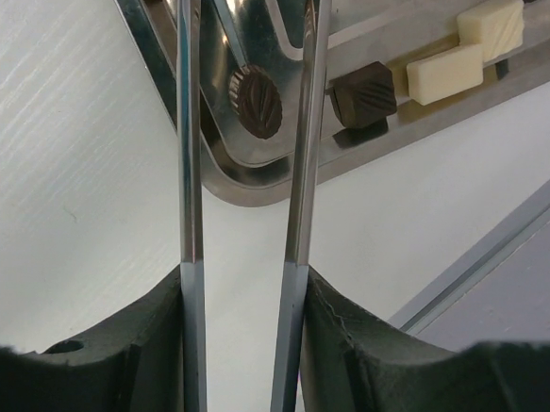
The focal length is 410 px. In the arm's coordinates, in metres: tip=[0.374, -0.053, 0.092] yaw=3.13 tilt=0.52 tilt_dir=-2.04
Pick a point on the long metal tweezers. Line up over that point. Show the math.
Long metal tweezers: at (290, 330)
Going straight down, the gripper lands at: (208, 194)
Gap right in the picture ≈ 0.003 m
Gap up in the picture ≈ 0.003 m
Picture right, in the arm's axes = (cos(yaw), sin(yaw)) = (cos(3.13), sin(3.13)) = (-1.000, 0.012)
Picture up, in the arm's axes = (-sin(yaw), cos(yaw)) = (-0.012, -1.000)
Move = gap right · picture right + gap up · picture up = 0.003 · (-1.000, 0.012) + 0.003 · (-0.012, -1.000) = (-0.003, -0.003) m
New position = tip + move = (0.374, -0.053) + (-0.003, -0.003) = (0.371, -0.056) m
Length of the move = √((-0.003)² + (-0.003)²) = 0.004 m
Lined up before moving (within 0.02 m)? 0.004 < 0.02, so yes
